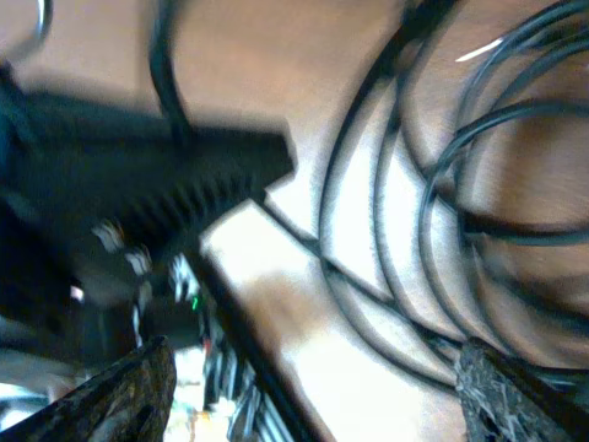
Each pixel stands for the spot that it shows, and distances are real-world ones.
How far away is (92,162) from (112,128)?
13 mm

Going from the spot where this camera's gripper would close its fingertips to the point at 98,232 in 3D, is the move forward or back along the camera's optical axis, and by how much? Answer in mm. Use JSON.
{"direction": "forward", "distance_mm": 28}

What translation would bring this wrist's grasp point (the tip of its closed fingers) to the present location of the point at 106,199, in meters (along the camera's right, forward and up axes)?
(-0.057, 0.018, 0.040)

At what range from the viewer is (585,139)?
0.14 meters

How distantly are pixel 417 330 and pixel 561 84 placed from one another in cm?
14.1

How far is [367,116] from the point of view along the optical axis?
9.63 inches

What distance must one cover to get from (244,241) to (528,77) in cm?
31.5

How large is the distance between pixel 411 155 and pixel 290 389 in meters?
0.25

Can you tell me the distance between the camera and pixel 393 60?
22.3cm

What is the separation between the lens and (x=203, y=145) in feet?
0.41

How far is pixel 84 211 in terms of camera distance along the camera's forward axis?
0.11m

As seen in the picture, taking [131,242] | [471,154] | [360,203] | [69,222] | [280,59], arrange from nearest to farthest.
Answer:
[69,222] → [131,242] → [471,154] → [360,203] → [280,59]

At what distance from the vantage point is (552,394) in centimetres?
6.4

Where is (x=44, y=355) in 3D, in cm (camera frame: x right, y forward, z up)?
(-7.3, 12.0, -3.9)

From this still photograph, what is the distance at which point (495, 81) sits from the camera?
0.17m

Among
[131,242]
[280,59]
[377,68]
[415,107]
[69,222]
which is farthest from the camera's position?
[280,59]

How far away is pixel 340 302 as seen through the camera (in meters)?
0.28

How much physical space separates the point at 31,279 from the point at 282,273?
0.837 ft

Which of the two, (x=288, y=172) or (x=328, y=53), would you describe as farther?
(x=328, y=53)

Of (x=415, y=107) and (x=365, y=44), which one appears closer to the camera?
(x=415, y=107)

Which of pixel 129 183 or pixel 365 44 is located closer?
pixel 129 183

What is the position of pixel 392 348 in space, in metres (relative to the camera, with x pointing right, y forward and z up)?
(0.060, 0.241, -0.078)

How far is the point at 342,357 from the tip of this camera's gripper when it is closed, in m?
0.20

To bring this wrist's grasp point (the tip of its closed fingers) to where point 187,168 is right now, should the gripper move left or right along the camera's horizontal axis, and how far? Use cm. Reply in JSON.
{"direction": "left", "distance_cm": 3.7}

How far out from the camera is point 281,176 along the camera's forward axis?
0.471 ft

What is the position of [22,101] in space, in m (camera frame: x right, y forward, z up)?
(-0.077, 0.117, 0.034)

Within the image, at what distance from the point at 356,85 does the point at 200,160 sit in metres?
0.16
